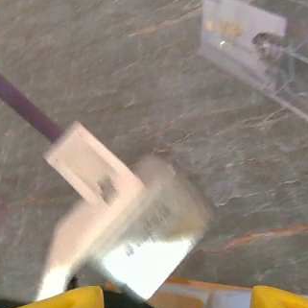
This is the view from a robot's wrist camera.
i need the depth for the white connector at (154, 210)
0.122 m.

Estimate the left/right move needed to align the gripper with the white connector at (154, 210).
Left by 0.008 m.

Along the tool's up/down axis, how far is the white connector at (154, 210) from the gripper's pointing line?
Up by 0.005 m.

